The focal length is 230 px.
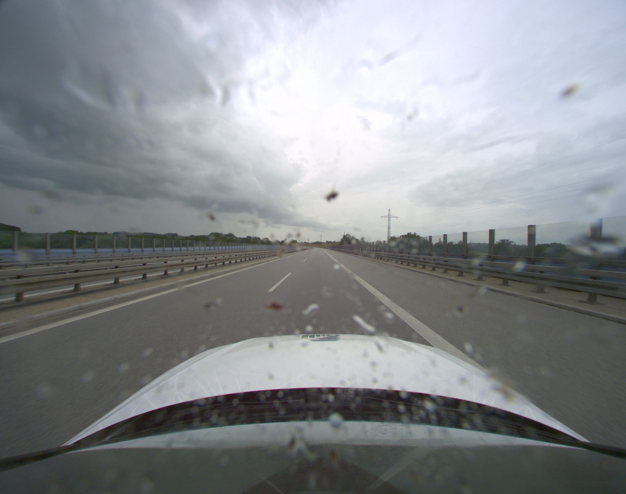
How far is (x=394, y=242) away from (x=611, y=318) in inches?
791

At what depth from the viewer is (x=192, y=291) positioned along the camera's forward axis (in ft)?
27.6

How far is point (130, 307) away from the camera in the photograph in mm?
6275

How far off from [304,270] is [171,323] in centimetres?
1128

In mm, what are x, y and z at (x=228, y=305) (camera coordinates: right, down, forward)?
(-2391, 1581, 6266)

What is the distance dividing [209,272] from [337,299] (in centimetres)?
938

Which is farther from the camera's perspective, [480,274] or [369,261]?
[369,261]

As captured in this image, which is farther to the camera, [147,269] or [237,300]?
[147,269]

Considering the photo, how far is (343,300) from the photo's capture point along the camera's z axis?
6.65m

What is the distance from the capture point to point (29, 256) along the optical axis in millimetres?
17833

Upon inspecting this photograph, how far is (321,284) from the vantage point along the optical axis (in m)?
9.52

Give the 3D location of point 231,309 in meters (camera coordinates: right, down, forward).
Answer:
(-2.14, 1.57, 5.86)

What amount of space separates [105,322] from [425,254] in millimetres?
17979

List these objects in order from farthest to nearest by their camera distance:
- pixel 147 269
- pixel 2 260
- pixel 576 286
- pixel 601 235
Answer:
pixel 2 260, pixel 147 269, pixel 601 235, pixel 576 286

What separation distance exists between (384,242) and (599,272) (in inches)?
907

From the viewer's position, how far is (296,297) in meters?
7.15

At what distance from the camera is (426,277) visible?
11.1 m

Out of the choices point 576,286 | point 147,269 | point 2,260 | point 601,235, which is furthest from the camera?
point 2,260

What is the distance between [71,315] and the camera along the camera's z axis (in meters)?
5.41

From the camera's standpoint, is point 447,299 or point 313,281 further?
point 313,281

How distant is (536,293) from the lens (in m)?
6.89

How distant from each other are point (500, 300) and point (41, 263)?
27742 mm

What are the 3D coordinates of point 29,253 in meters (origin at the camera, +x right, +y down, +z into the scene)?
(-21.92, 0.56, 17.85)
